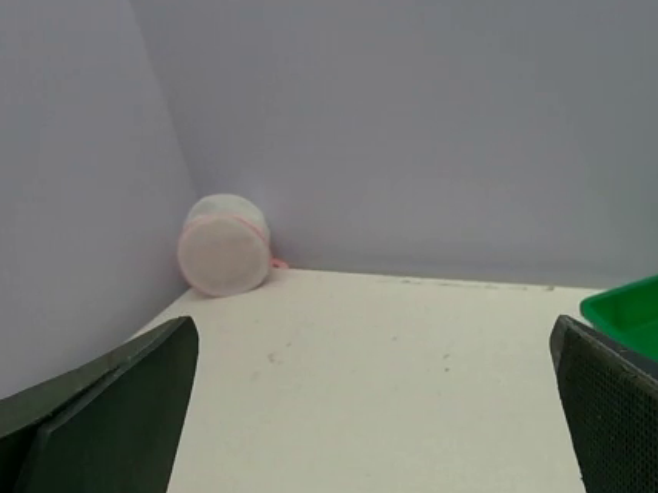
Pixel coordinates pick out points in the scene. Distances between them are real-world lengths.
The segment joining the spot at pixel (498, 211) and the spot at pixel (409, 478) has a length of 428 millimetres.
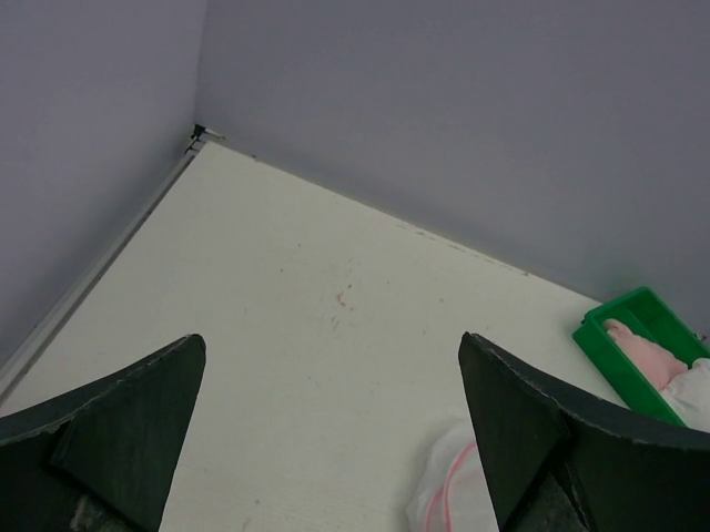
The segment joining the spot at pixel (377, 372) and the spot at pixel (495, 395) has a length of 486 millimetres.
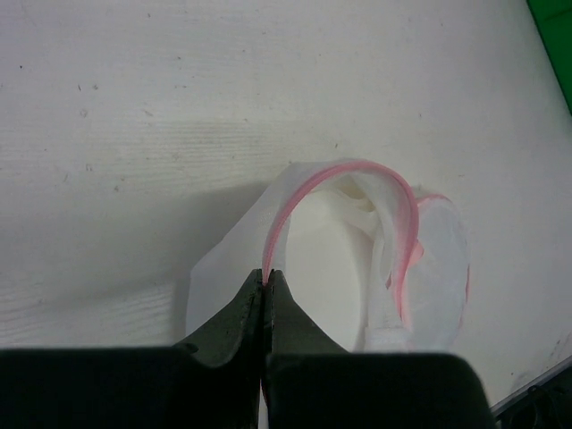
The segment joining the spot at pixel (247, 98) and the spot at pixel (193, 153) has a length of 54 millimetres.
